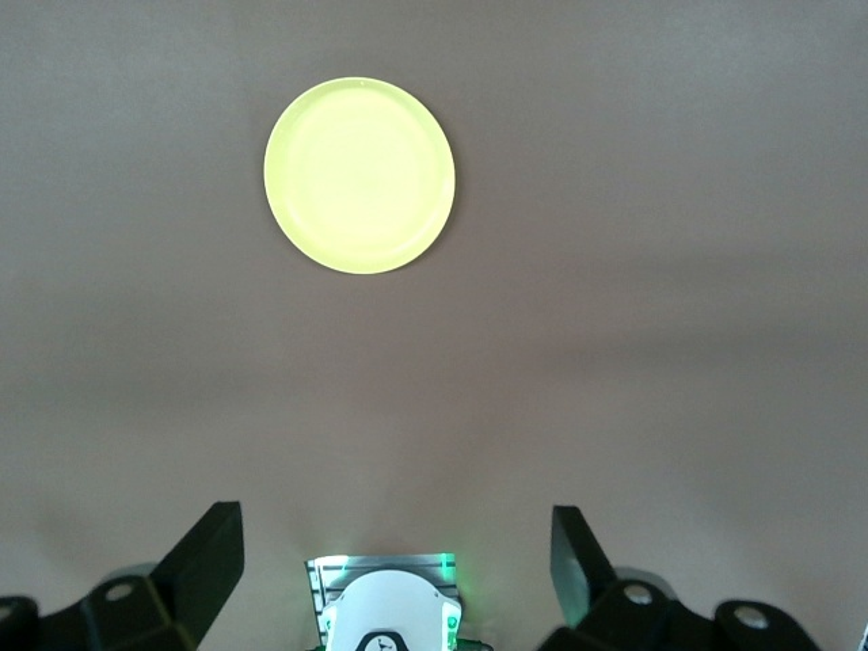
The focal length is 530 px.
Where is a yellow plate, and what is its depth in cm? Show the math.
Pixel: (360, 168)
Endpoints: (359, 77), (359, 273)
Apparent size = 273 - 77 = 196 px
Actual size ≈ 18.6 cm
Distance = focal length × actual size / apparent size = 530 × 18.6 / 196 = 50.3 cm
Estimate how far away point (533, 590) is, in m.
0.70
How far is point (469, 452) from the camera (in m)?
0.63
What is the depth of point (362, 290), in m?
0.56
